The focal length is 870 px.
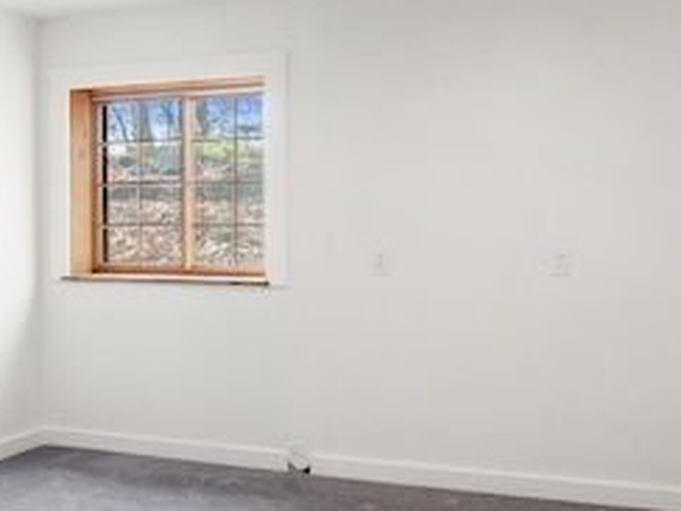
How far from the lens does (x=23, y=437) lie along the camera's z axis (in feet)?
15.1

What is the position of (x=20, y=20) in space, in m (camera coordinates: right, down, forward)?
(-1.72, -1.26, 4.56)

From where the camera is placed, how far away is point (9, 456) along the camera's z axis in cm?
447

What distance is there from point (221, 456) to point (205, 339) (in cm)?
59

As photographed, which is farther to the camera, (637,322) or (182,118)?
(182,118)

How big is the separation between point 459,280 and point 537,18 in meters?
1.22

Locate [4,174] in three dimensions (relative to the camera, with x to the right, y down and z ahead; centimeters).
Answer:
(-177, -43, 448)

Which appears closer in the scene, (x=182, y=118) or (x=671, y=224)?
(x=671, y=224)

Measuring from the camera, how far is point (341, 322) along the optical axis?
4.22 meters

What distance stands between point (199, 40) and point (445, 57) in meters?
1.28

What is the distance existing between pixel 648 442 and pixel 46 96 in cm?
348

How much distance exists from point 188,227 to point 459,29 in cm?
174

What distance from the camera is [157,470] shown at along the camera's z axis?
4.26m

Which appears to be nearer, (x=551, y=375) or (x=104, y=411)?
(x=551, y=375)

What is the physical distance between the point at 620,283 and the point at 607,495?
0.91m

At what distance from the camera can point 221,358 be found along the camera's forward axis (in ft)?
14.5

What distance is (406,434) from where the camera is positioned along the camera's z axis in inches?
163

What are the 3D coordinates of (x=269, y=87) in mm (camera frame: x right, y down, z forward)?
(-358, -833, 4280)

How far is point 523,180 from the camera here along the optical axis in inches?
154

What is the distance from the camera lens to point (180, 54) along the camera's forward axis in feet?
14.5

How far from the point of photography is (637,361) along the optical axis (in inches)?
149
